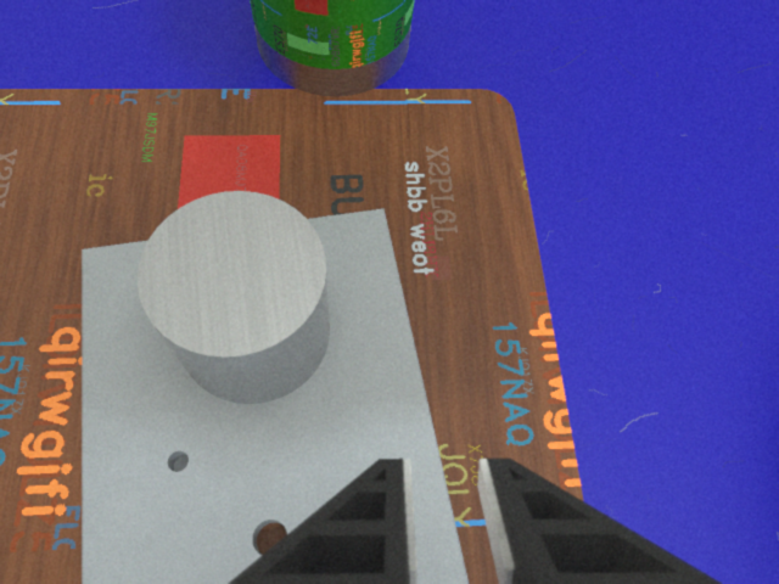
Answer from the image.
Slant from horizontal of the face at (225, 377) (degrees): 90
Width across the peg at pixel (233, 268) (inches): 1.9
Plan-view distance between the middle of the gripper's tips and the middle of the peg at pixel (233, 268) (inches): 2.9
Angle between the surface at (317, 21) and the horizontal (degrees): 90
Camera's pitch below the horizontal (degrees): 65
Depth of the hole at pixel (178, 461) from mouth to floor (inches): 0.3
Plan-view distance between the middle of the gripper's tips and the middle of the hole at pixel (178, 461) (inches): 2.7
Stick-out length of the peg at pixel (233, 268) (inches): 1.7
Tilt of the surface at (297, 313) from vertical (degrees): 90
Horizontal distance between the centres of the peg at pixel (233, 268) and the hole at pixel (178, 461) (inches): 1.8
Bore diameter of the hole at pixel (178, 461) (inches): 0.2
